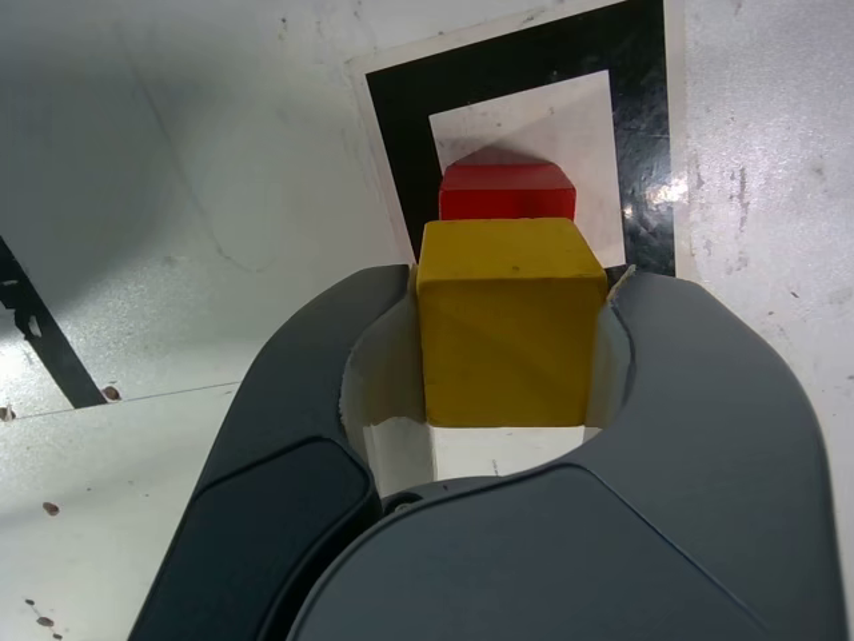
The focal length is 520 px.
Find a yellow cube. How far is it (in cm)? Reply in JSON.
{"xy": [511, 290], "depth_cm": 10.2}
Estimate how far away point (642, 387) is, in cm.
7.3
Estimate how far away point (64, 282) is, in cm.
22.7
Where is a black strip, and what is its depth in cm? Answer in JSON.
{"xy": [67, 373], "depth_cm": 25.1}
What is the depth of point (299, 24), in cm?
17.4
